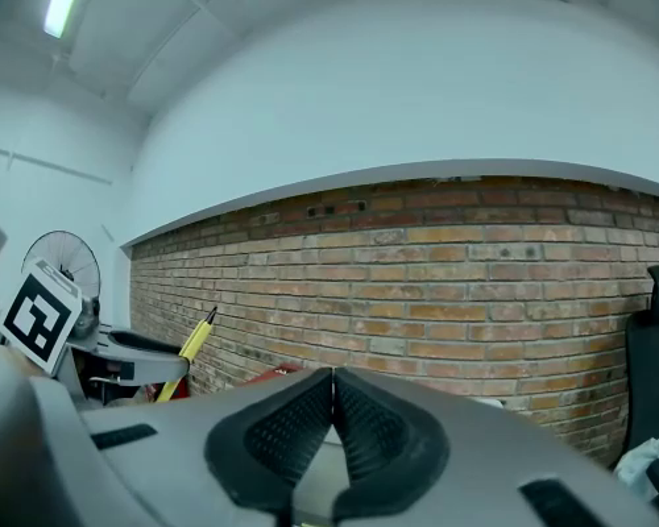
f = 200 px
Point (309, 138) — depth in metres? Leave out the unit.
0.591
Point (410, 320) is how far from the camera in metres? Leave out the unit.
0.553
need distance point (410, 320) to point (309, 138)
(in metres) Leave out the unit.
0.659
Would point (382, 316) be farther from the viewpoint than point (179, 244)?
no
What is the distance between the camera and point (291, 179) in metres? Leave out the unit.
0.605
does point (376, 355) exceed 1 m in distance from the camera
no
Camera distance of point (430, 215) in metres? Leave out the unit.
0.556
